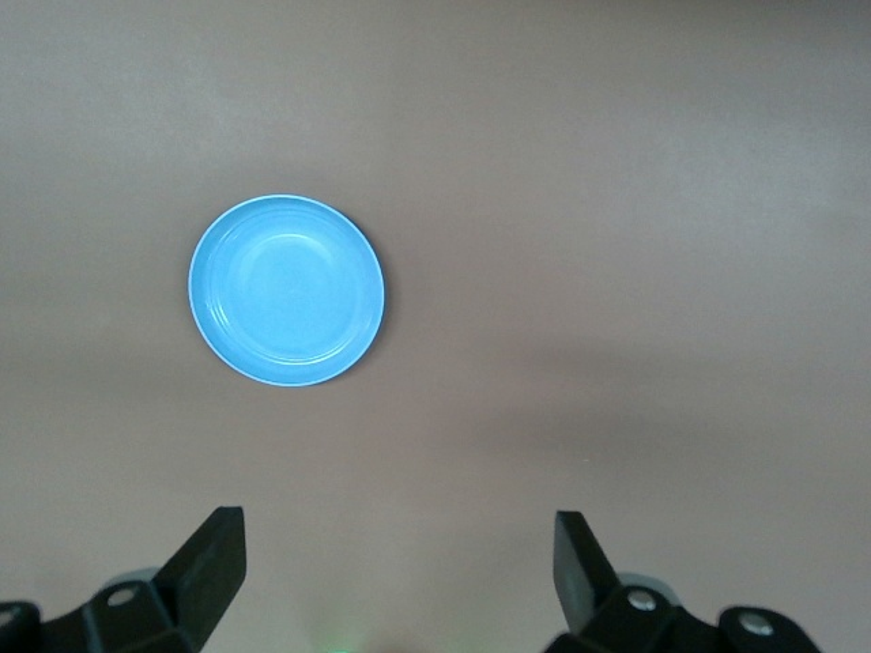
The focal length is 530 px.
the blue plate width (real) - 198 millimetres
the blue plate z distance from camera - 548 millimetres
